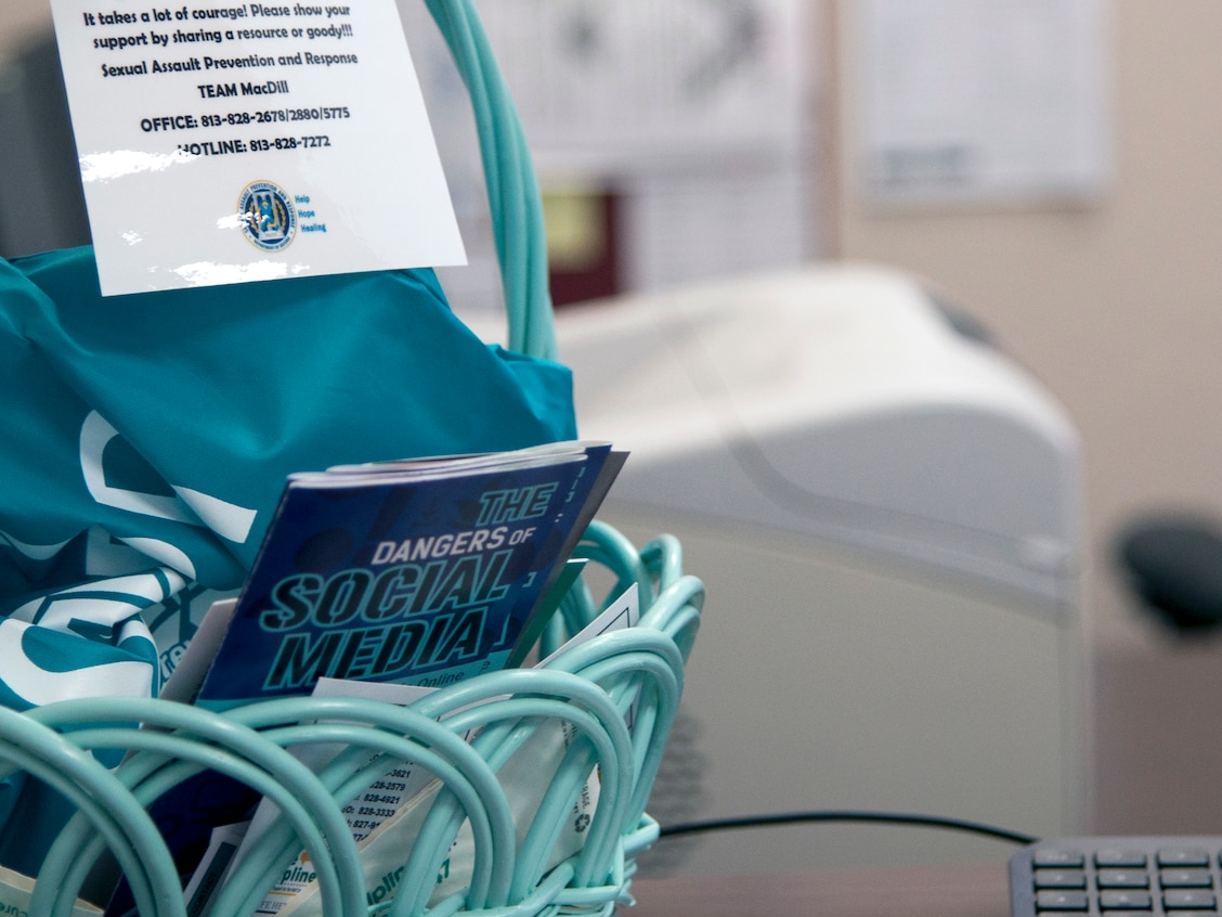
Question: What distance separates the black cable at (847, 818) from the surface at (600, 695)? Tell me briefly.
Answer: About 26.0 centimetres.

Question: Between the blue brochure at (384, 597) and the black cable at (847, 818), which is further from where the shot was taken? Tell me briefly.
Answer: The black cable, by depth.

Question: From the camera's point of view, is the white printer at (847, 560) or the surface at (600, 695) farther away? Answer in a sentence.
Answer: The more distant is the white printer at (847, 560).

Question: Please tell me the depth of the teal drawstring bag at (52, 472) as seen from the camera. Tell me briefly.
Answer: Looks like 78.0 centimetres.

